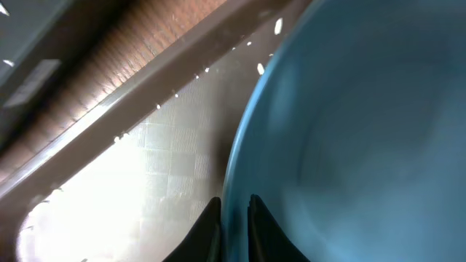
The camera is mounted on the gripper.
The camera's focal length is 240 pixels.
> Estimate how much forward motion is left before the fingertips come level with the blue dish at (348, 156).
2.9 centimeters
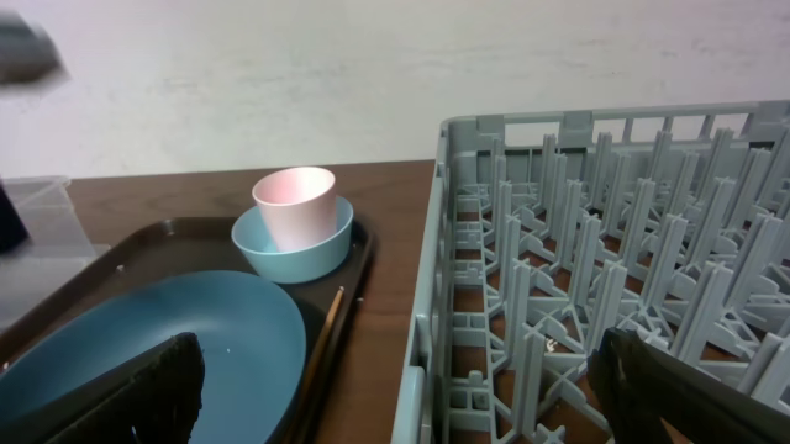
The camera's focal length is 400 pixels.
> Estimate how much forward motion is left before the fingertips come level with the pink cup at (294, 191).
29.4 centimeters
